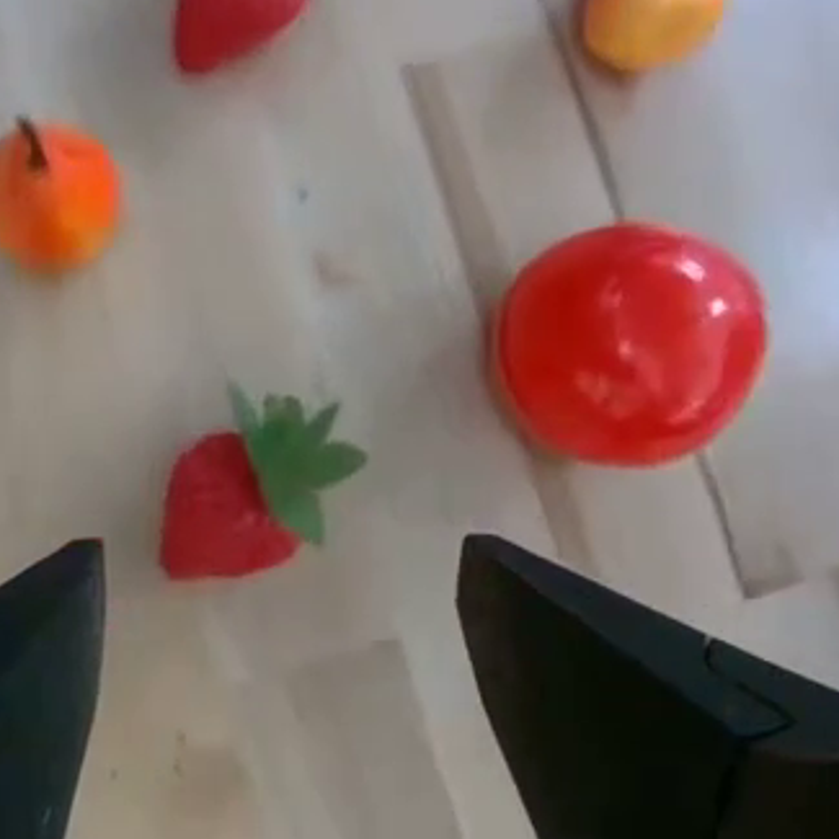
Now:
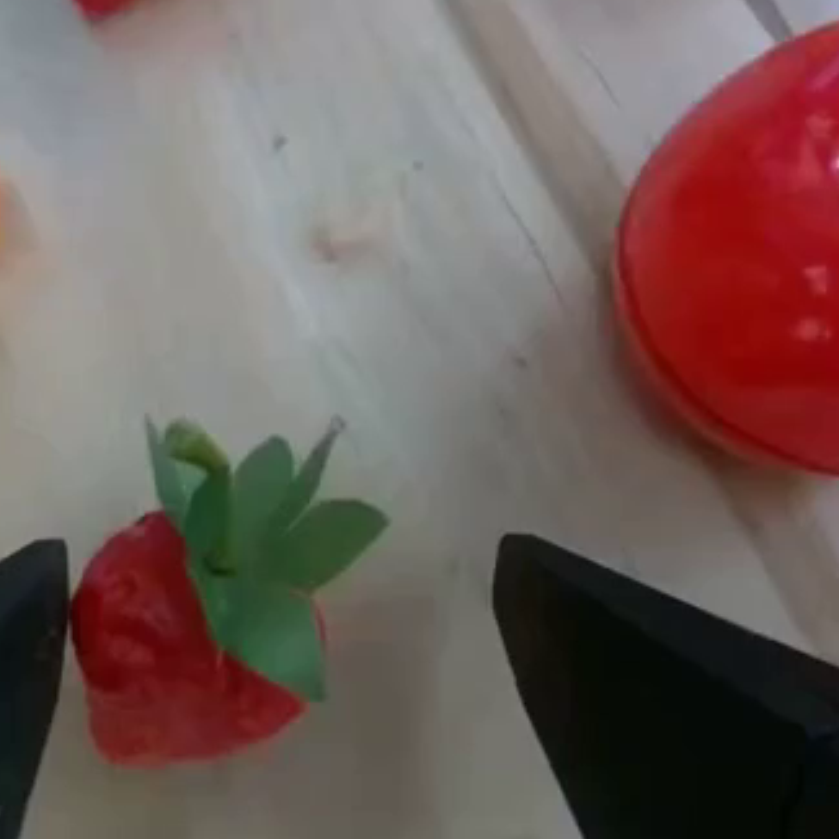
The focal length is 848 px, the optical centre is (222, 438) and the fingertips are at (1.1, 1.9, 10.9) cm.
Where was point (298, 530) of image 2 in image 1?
[316, 456]
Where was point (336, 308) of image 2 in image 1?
[327, 317]
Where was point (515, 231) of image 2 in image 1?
[440, 287]
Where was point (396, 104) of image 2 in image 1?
[381, 185]
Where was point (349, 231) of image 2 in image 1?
[342, 267]
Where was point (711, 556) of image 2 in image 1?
[513, 493]
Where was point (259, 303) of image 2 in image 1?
[280, 304]
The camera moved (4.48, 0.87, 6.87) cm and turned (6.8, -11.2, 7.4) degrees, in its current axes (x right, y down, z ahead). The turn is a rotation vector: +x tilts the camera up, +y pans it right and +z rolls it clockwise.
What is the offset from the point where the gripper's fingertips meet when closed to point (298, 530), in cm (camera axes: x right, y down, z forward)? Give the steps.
Match in image 1: (316, 456)
Lens distortion: small
Without the rotation = (316, 456) rotated by (-6.8, 11.2, -7.4) degrees = (500, 536)
Parallax in x = 500 - 298 = 202 px
Pixels from centre = 500 - 222 = 278 px
Depth = (focal length * move right - pixels from centre * move ahead) / parallax = (848 * 4.48 - 278 * 6.87) / 202 = (3799.04 - 1909.86) / 202 = 1889.18 / 202 = 9.4 cm
Right of the camera = (x - centre x) * depth / focal length = (298 - 222) * 9.4 / 848 = 0.8 cm
Down from the camera = (y - centre y) * depth / focal length = (530 - 438) * 9.4 / 848 = 1.0 cm
From the fingertips = (right, down, depth) - fingertips = (0.8, 1.0, 9.4) - (1.1, 1.9, 10.9) = (-0.3, -0.9, -1.5) cm
Would closing now pinch that exact spot? maybe
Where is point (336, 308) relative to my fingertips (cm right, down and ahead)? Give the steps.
Match in image 1: (327, 317)
Lens distortion: small
Without the rotation = (327, 317) rotated by (-6.8, 11.2, -7.4) degrees = (489, 392)
Parallax in x = 489 - 336 = 153 px
Pixels from centre = 489 - 222 = 267 px
Depth = (focal length * move right - pixels from centre * move ahead) / parallax = (848 * 4.48 - 267 * 6.87) / 153 = (3799.04 - 1834.29) / 153 = 1964.75 / 153 = 12.8 cm
Right of the camera = (x - centre x) * depth / focal length = (336 - 222) * 12.8 / 848 = 1.7 cm
Down from the camera = (y - centre y) * depth / focal length = (308 - 438) * 12.8 / 848 = -2.0 cm
From the fingertips = (right, down, depth) - fingertips = (1.7, -2.0, 12.8) - (1.1, 1.9, 10.9) = (0.6, -3.9, 1.9) cm
Would closing now pinch that exact spot? no
